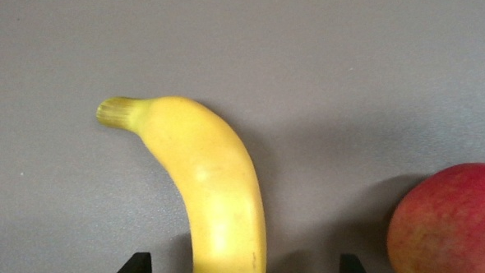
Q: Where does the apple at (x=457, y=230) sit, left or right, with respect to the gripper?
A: Right.
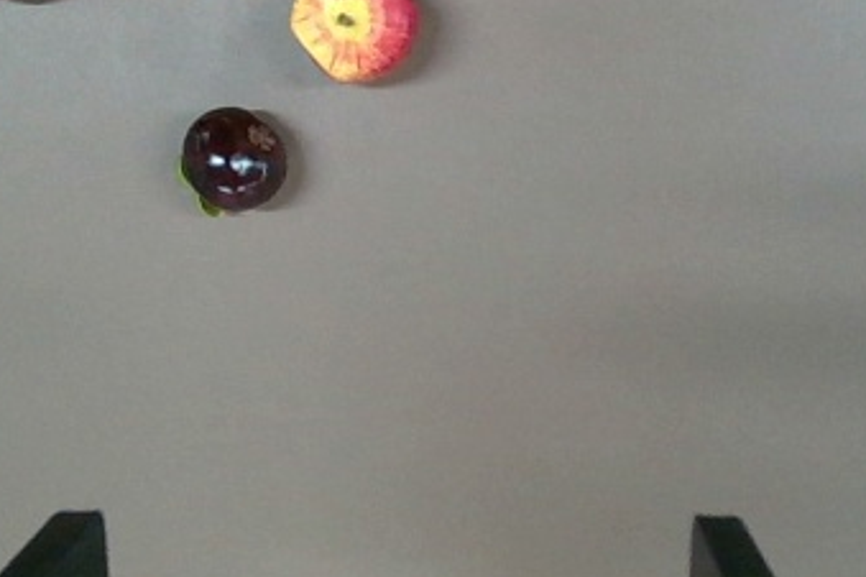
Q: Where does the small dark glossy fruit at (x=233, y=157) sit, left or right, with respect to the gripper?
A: Left.
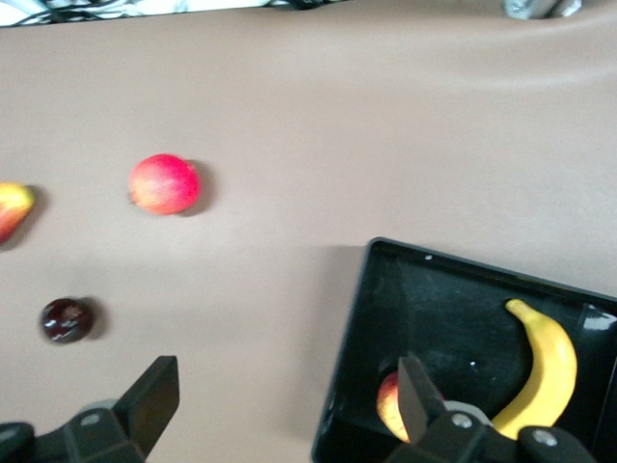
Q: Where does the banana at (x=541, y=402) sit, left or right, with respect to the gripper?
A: Right.
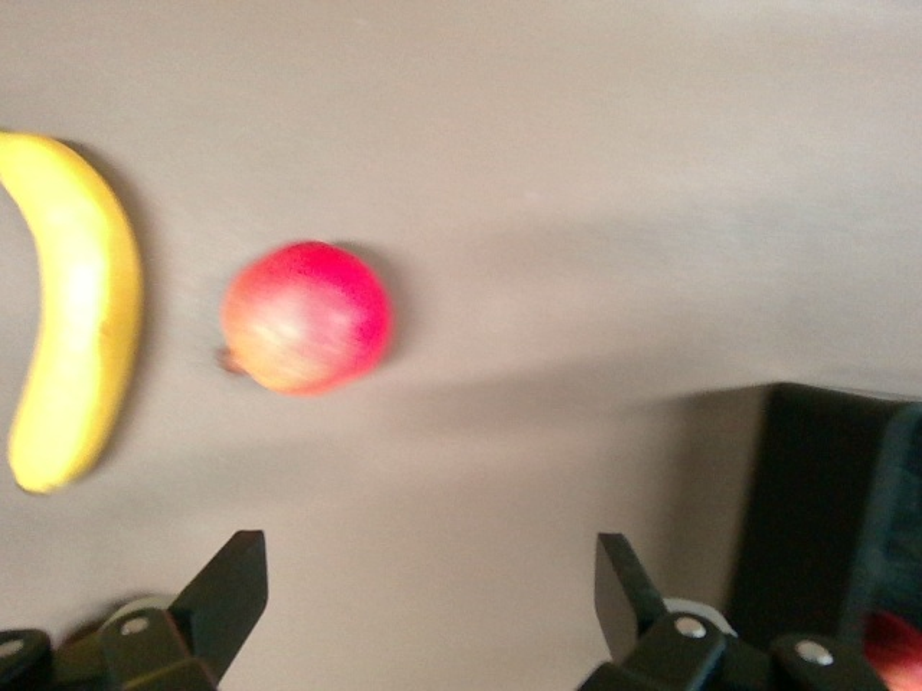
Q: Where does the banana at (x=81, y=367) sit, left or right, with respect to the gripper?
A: Left.
